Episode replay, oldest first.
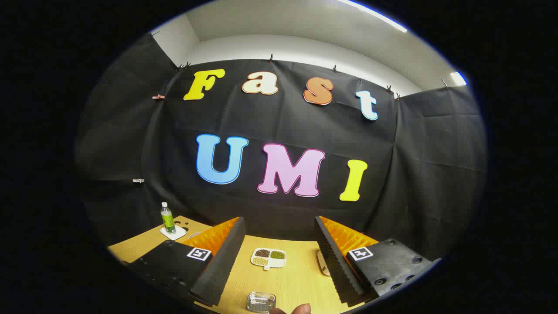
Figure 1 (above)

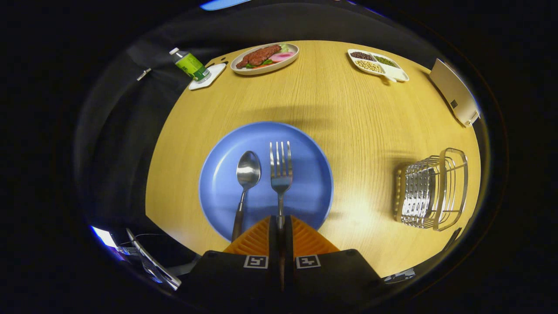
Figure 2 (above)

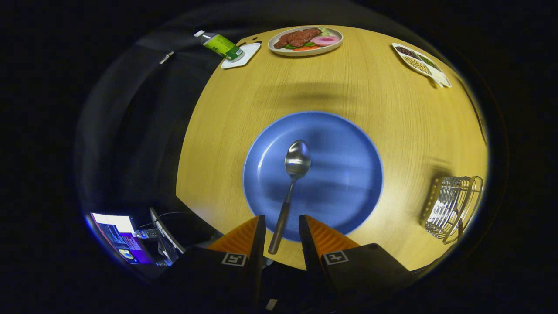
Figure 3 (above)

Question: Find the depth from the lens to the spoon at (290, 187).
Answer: Looks like 218 millimeters.

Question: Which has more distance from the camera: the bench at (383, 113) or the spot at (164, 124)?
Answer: The spot at (164, 124), it's more distant.

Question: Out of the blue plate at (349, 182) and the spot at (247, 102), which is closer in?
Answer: The blue plate at (349, 182) is the nearer one.

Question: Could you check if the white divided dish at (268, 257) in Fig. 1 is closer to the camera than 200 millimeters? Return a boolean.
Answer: False

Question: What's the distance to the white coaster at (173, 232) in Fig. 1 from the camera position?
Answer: Depth: 514 millimeters.

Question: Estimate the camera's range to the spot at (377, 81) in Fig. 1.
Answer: 820 millimeters from the camera.

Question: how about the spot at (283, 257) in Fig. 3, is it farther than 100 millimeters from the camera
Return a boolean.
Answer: True

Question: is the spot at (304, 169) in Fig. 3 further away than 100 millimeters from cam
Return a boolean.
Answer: True

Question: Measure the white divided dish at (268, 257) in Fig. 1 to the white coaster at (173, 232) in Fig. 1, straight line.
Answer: Straight line: 535 millimeters.

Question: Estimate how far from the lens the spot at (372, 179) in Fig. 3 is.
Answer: The camera is 162 millimeters from the spot at (372, 179) in Fig. 3.

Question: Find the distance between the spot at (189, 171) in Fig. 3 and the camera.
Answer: Close to 361 millimeters.

